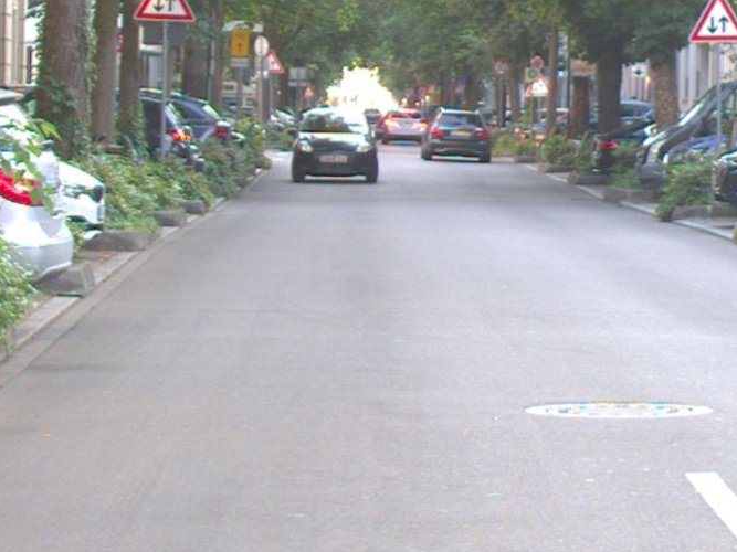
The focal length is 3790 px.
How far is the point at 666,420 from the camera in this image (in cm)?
1709

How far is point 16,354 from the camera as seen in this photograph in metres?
19.5

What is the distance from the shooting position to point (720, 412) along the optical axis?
1754 cm

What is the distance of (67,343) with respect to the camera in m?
22.6

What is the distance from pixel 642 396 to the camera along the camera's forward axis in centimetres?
1811

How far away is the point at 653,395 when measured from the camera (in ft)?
60.0
